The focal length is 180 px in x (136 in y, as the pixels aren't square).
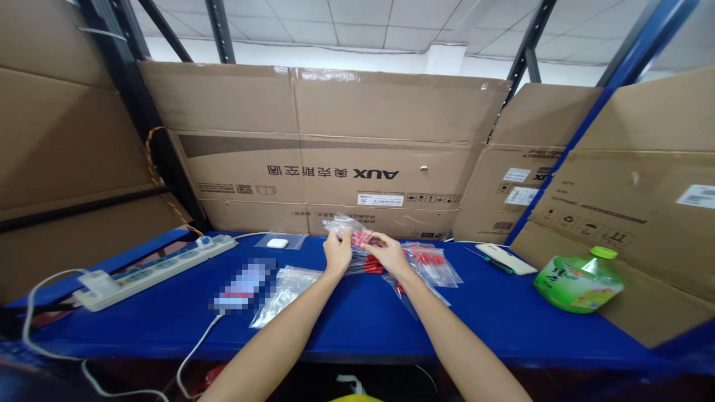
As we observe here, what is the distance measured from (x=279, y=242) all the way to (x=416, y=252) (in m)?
0.45

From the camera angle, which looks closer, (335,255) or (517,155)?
(335,255)

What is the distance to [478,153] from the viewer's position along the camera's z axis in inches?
20.10

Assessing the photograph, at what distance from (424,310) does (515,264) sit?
41.6 centimetres

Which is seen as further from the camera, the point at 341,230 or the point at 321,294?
the point at 341,230

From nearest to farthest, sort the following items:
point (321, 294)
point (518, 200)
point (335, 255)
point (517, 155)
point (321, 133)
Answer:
1. point (321, 294)
2. point (335, 255)
3. point (321, 133)
4. point (517, 155)
5. point (518, 200)

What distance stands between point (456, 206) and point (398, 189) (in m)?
0.23

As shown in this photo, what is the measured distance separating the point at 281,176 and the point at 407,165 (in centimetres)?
37.7

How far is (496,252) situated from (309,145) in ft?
2.50

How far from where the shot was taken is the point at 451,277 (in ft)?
1.58

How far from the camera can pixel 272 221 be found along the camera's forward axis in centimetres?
64.7

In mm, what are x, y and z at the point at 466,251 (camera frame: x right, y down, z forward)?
(364, 225, 624)

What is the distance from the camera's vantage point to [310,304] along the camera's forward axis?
1.037 feet

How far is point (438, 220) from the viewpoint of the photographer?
24.75 inches

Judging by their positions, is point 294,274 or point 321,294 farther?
point 294,274

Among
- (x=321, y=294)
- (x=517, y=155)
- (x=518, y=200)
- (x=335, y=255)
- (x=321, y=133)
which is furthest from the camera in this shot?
(x=518, y=200)

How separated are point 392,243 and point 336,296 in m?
0.20

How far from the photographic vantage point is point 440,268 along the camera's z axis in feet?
1.65

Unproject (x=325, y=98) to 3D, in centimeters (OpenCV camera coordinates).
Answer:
(-9.0, -33.3, 43.0)

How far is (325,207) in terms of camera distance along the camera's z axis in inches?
23.67

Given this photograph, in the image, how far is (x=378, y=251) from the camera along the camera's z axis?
423 mm

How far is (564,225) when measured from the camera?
1.640 ft

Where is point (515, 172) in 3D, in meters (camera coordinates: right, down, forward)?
(0.470, -0.125, 0.549)
